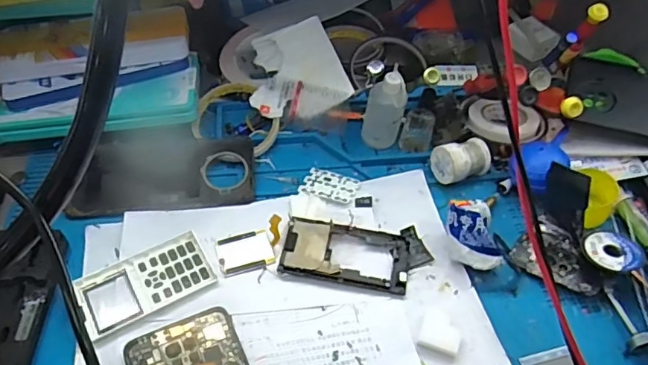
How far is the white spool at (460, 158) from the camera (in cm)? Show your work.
Edges: (430, 169), (490, 152)
Physical span ~ 5.7 cm
Span in the image = sqrt((490 - 430)**2 + (169 - 152)**2) = 62 px
Focal length ~ 530 px
Distance from the camera = focal length * physical span / span in the image = 530 * 5.7 / 62 = 48.7 cm
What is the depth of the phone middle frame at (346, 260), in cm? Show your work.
Edges: (286, 231), (434, 259)
Physical span ~ 12.3 cm
Span in the image = sqrt((434 - 286)**2 + (259 - 231)**2) = 151 px
Distance from the camera = focal length * physical span / span in the image = 530 * 12.3 / 151 = 43.2 cm
